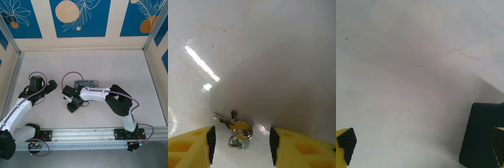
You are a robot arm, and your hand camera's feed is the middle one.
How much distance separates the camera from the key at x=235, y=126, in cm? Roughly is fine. 9 centimetres
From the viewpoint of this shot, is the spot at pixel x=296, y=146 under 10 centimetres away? yes
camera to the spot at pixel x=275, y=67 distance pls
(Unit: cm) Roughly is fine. 8 centimetres
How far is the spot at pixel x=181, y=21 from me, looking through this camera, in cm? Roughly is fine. 8 centimetres
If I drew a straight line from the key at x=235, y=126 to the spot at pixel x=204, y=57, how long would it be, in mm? 49 millimetres
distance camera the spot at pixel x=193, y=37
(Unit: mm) 80 millimetres
